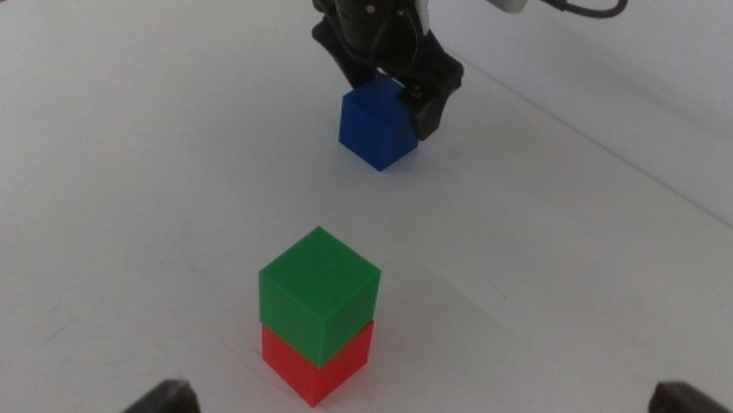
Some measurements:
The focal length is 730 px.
[request] Camera distance of the spot at pixel (x=507, y=67) in mm? Answer in JSON.
[reply] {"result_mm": 724}
[request] Estimate the distance between the camera and the spot at pixel (x=384, y=15). (Unit: mm) Answer in JSON.
[reply] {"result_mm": 488}
[request] For this image, is the spot at pixel (x=0, y=331) less than 1000mm away from the camera? Answer in JSON.
[reply] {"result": true}
[request] Need depth of the spot at pixel (x=544, y=250) from the camera. (Unit: mm) Answer in JSON.
[reply] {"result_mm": 582}
[request] What depth does the camera see the spot at pixel (x=21, y=282) at in mm? Answer in JSON.
[reply] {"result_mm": 511}
